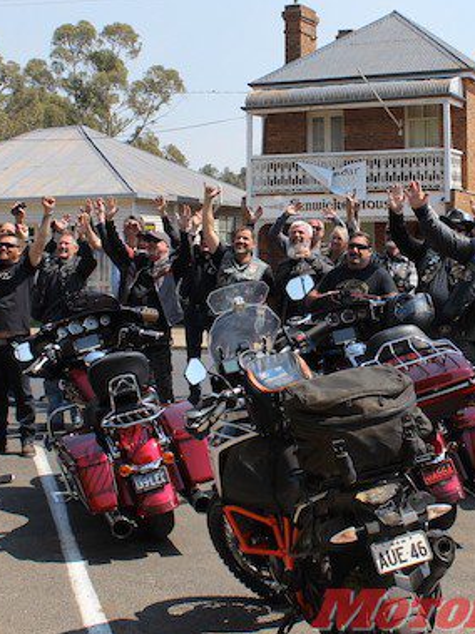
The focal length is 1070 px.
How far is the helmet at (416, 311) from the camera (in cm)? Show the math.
Endpoints: (392, 311), (435, 312)
True span ~ 25.1 cm
Span in pixels = sqrt((435 - 392)**2 + (312 - 311)**2) = 43 px
Depth = focal length * true span / span in pixels = 1070 * 25.1 / 43 = 624.6 cm
